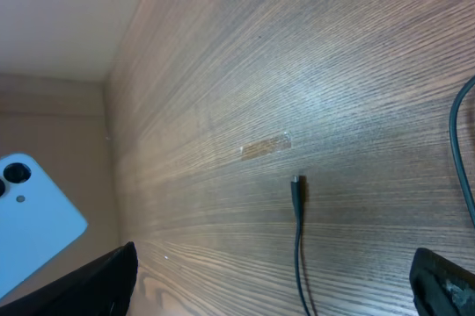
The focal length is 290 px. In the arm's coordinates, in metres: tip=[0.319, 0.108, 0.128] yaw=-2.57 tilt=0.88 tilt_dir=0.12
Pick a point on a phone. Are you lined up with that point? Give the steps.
Phone: at (41, 223)
Going straight down, the gripper lands at: (430, 198)
Error right in the picture: about -0.166 m
Error up in the picture: about -0.017 m
Picture right, in the arm's axes = (cos(yaw), sin(yaw)) = (cos(-2.57), sin(-2.57)) = (-0.841, -0.541)
Picture up, in the arm's axes = (-sin(yaw), cos(yaw)) = (0.541, -0.841)
Move = error right * picture right + error up * picture up = -0.166 * (-0.841, -0.541) + (-0.017) * (0.541, -0.841) = (0.130, 0.104) m
Goal = tip + move = (0.319, 0.108) + (0.130, 0.104) = (0.449, 0.212) m
Distance to move = sqrt(0.130^2 + 0.104^2) = 0.166 m
Lined up (within 0.02 m)? 0.166 >= 0.02, so no
